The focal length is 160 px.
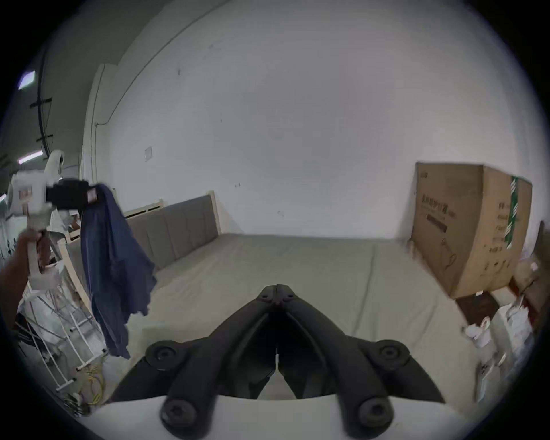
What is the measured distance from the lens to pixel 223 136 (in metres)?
1.137

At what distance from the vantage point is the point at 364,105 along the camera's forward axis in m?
0.725

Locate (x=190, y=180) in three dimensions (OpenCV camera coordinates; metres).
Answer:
(-0.805, -0.377, 1.398)

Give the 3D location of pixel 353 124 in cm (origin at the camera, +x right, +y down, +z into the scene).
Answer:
(47.5, -57.7, 79.5)

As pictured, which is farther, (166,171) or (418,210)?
(166,171)

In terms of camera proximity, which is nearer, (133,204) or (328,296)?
(328,296)

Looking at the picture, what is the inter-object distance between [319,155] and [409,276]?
0.833 metres

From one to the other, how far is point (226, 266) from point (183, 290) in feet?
0.886

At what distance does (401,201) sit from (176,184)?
1.967m

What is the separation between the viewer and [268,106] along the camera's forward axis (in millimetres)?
942

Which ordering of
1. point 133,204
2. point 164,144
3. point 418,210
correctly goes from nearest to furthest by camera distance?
point 418,210
point 164,144
point 133,204

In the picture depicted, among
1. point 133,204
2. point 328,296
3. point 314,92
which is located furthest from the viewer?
point 133,204

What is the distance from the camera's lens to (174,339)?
1.220ft

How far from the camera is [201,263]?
2.917 ft

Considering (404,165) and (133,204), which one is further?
(133,204)

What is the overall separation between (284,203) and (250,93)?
864mm

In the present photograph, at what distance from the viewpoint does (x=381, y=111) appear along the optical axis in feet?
2.273

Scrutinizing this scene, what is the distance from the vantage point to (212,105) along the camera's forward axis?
3.551 feet

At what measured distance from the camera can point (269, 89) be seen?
89.4 cm

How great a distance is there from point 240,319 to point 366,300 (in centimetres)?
58.8

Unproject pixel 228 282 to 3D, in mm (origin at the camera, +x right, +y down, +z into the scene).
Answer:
(-212, 285, 694)

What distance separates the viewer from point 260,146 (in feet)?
3.474

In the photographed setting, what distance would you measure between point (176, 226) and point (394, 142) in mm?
1489
